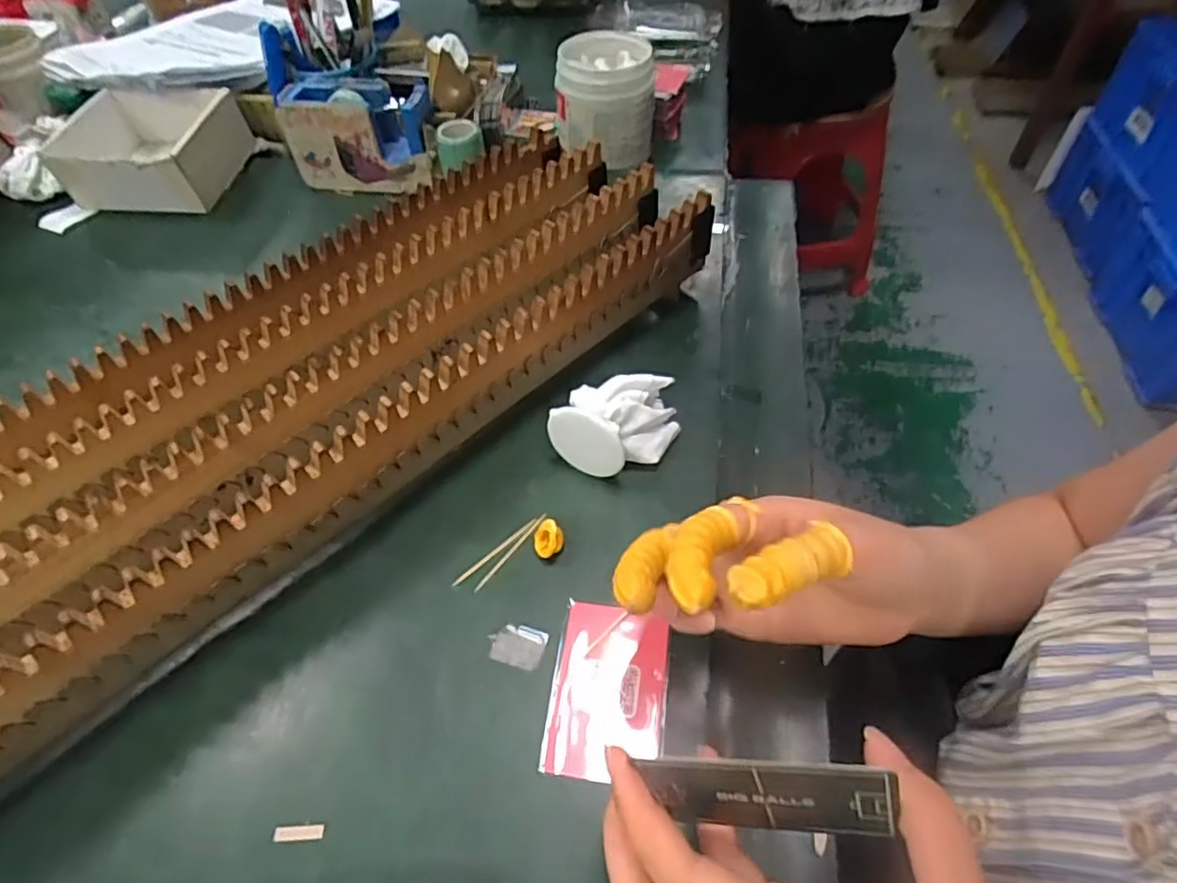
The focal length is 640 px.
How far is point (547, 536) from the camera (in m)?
0.365
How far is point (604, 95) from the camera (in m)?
0.610
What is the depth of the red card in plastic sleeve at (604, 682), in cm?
32.6
